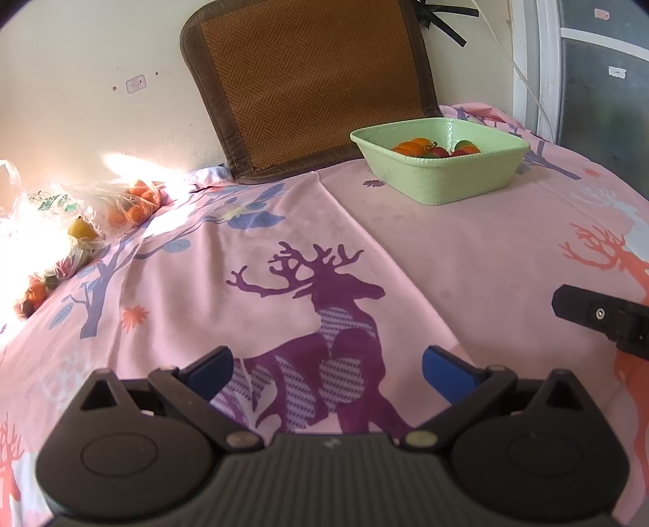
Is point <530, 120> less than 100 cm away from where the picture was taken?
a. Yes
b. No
a.

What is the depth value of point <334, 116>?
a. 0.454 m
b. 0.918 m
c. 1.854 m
a.

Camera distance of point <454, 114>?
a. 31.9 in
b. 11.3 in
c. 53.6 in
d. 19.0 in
d.

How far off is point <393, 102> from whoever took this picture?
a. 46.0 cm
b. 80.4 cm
a.

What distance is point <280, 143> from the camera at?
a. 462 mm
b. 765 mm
a.

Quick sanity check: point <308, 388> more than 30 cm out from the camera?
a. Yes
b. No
b.

